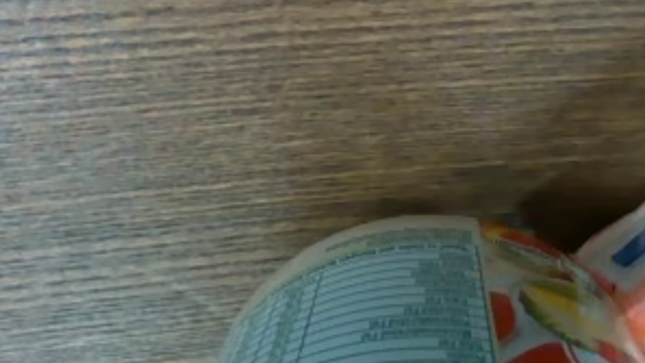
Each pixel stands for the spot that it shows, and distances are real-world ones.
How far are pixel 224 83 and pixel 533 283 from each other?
61mm

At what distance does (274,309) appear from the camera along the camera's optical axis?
96mm

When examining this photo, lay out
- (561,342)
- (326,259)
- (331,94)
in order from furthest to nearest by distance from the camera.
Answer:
(331,94) > (326,259) > (561,342)

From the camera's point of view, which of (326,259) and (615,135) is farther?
(615,135)

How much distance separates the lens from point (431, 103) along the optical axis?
120mm

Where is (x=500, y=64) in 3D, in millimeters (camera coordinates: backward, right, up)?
(-118, 30, 20)

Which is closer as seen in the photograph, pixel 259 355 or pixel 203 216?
pixel 259 355

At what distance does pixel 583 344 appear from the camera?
79 millimetres

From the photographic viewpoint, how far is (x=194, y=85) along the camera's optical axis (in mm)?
121

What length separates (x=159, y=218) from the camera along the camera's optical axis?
0.419ft

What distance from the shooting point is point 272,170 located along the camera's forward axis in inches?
4.90

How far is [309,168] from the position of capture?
0.124m

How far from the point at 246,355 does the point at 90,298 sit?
5.3 centimetres

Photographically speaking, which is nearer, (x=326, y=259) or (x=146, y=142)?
(x=326, y=259)

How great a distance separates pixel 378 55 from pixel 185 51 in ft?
0.101

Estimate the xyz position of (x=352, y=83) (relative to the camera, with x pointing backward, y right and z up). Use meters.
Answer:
(-0.120, 0.006, 0.016)

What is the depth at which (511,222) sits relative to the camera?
0.414ft

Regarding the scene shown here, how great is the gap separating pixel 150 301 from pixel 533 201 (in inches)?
2.83

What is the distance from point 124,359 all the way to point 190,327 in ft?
0.046

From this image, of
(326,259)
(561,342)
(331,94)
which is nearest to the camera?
(561,342)

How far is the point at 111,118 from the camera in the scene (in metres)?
0.123

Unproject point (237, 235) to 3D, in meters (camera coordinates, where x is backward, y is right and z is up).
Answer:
(-0.128, -0.014, -0.010)
